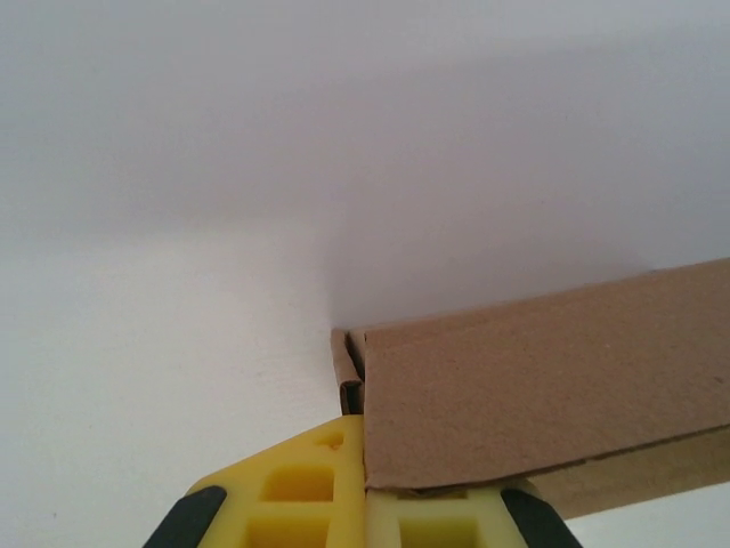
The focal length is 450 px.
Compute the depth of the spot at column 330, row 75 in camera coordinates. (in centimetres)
About 18.7 centimetres from the camera.
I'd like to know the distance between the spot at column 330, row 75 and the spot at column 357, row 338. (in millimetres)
Around 111 millimetres, point to point.
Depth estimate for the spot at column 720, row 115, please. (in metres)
0.201 metres, roughly.
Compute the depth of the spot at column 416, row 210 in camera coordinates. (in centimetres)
The depth is 19.2 centimetres.
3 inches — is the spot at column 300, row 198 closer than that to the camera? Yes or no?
no
